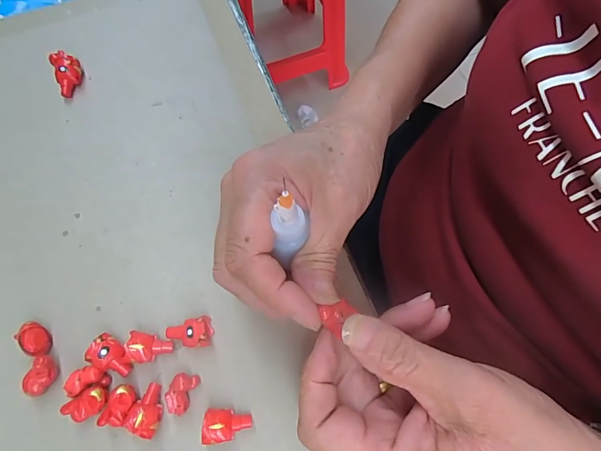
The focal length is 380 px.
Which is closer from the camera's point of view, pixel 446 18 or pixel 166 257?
pixel 166 257

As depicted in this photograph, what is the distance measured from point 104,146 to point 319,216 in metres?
0.18

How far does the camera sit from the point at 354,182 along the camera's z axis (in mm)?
180

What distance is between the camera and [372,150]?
19.5 centimetres

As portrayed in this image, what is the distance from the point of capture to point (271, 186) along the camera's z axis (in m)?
0.17

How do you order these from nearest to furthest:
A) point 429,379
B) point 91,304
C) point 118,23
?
point 429,379 < point 91,304 < point 118,23

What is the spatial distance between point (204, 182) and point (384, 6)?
63.38 inches

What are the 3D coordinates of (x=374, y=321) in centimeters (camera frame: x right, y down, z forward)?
(3.3, 4.3, 16.7)

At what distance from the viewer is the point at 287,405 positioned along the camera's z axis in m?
0.21

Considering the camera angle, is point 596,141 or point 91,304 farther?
point 91,304

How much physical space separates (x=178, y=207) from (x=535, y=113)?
207 millimetres

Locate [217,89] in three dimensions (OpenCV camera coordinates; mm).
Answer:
(-63, -104, 287)

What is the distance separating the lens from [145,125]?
0.27m

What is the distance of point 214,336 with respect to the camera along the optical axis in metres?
0.22

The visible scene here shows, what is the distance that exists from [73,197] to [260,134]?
0.434 ft

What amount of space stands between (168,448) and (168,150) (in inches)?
7.25

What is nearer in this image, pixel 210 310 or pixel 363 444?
pixel 363 444

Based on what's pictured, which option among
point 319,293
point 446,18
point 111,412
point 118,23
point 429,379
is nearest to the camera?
point 429,379

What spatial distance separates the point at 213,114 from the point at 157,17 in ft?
0.37

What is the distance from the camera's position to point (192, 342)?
0.21 meters

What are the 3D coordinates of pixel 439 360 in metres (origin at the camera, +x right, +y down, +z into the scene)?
(0.058, 0.056, 0.156)

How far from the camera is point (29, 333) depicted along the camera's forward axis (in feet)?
0.69

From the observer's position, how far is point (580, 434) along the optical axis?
0.15m
